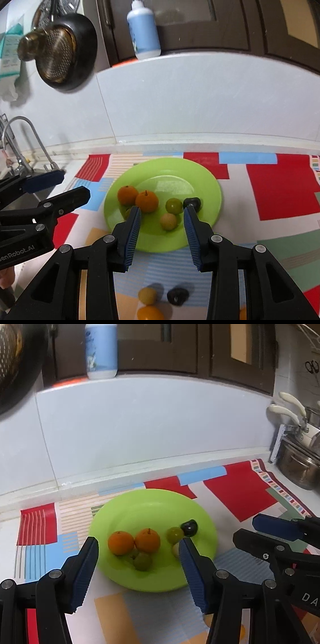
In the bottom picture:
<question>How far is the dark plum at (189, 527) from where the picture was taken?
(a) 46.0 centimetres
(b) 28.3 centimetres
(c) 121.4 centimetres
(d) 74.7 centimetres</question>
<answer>(b)</answer>
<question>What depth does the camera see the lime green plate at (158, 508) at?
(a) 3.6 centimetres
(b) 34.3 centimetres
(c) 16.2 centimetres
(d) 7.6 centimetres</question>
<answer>(b)</answer>
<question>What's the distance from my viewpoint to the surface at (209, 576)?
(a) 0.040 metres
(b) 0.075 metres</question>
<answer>(b)</answer>
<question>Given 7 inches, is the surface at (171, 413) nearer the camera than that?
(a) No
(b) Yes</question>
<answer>(a)</answer>
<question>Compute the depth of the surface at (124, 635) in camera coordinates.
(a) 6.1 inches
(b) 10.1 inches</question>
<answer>(a)</answer>
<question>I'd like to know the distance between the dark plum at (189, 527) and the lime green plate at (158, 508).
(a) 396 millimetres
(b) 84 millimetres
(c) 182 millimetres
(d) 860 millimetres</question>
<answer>(b)</answer>
